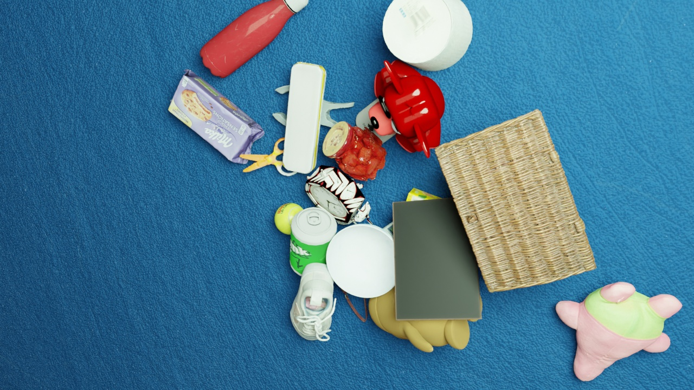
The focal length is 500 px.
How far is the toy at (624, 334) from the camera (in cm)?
86.7
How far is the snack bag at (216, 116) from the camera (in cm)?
102.7
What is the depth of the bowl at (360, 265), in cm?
95.3
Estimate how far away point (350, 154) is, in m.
0.868
